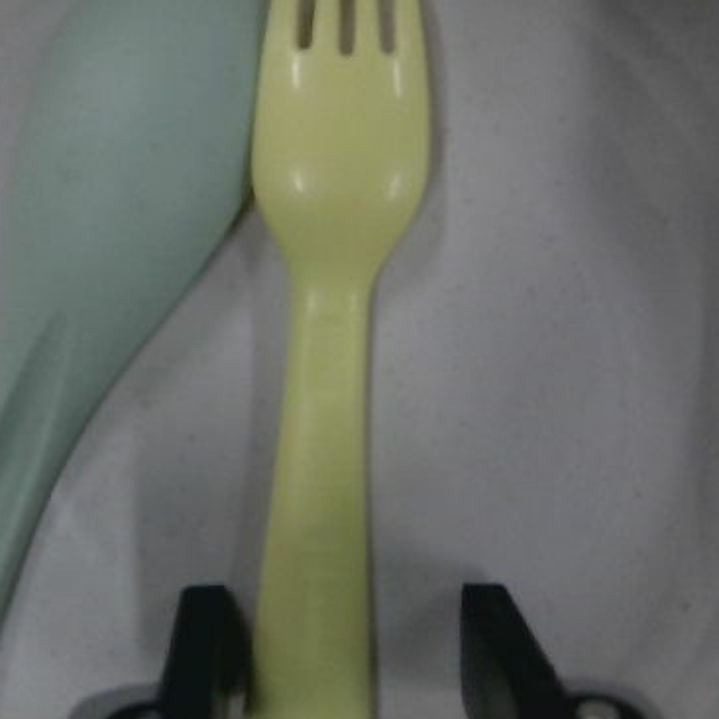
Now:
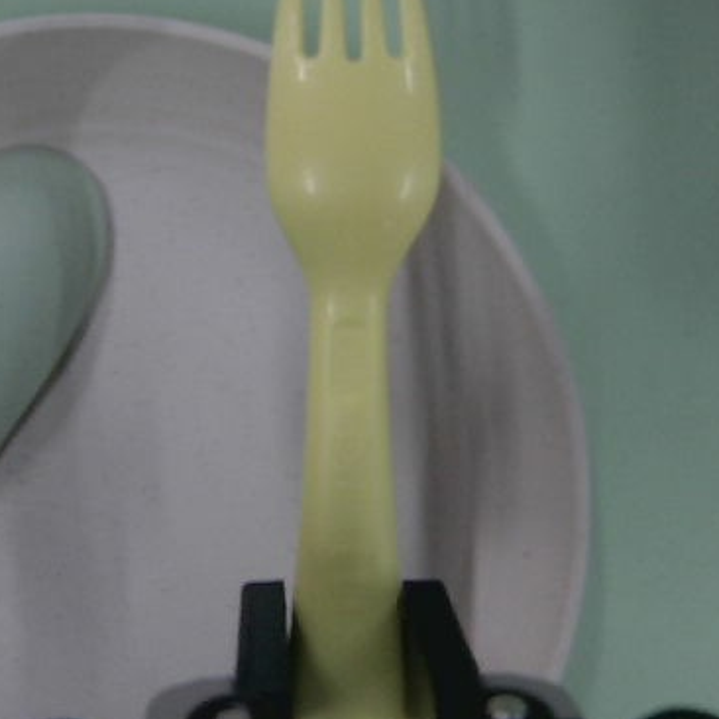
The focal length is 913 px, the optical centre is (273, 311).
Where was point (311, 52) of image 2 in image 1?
moved
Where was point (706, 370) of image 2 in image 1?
out of view
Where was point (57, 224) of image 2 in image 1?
[230, 37]
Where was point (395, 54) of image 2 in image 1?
moved
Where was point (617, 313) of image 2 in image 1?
out of view
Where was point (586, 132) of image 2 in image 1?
out of view
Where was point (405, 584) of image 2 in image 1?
on the gripper
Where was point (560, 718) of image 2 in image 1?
on the gripper
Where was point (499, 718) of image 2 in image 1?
on the gripper
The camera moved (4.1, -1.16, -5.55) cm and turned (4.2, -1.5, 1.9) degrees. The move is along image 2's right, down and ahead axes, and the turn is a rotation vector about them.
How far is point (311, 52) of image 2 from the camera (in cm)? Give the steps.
In image 1: it moved, so can't triangulate
Estimated depth ~ 18.5 cm
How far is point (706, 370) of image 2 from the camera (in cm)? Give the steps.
In image 1: out of view, so can't triangulate
Estimated depth ~ 20.7 cm
